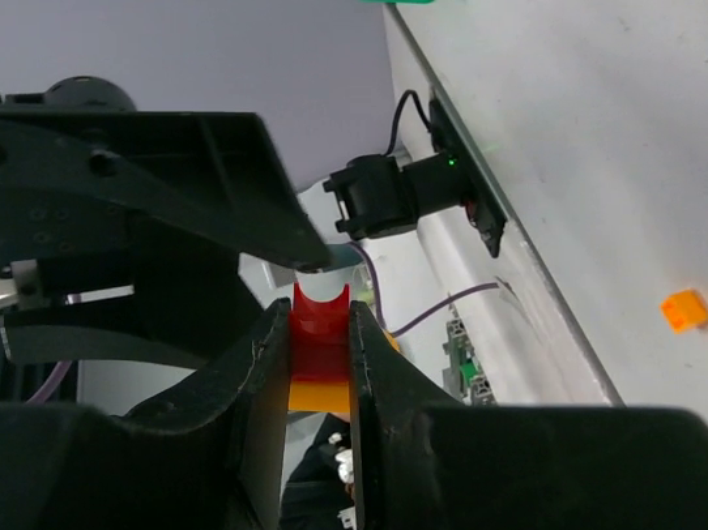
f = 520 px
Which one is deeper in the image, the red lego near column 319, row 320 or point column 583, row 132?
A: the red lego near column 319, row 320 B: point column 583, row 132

B

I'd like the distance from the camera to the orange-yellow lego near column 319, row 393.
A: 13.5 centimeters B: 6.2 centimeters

A

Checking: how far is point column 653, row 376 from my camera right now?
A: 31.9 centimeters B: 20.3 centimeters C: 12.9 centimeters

A

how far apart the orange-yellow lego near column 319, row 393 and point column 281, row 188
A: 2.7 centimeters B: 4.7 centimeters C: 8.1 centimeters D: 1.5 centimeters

C

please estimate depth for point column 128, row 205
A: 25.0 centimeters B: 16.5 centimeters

B

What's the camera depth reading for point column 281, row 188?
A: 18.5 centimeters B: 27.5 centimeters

A

